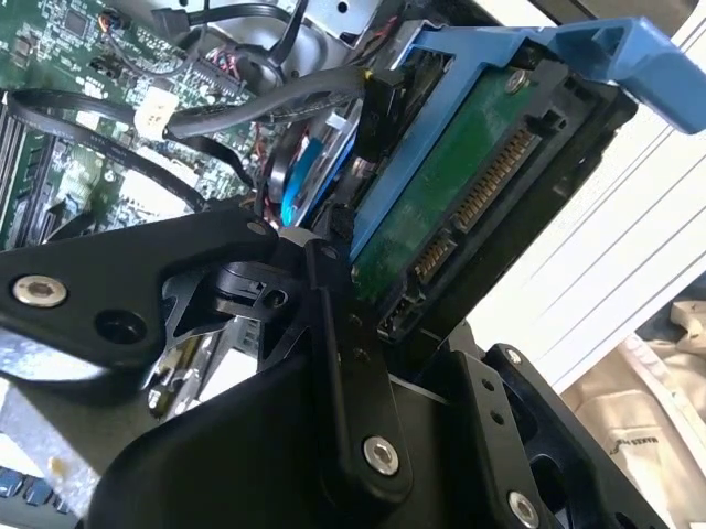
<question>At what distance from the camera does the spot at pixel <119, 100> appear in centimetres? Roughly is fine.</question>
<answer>Approximately 29 cm.</answer>
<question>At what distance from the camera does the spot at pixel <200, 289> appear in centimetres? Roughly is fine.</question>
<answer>Approximately 10 cm.</answer>
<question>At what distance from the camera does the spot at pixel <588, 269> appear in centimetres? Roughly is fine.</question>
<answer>Approximately 39 cm.</answer>
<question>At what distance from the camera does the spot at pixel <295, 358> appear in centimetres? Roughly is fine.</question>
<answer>Approximately 8 cm.</answer>
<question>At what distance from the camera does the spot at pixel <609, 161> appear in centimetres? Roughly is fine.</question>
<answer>Approximately 35 cm.</answer>
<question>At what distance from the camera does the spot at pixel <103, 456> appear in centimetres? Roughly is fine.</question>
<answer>Approximately 6 cm.</answer>
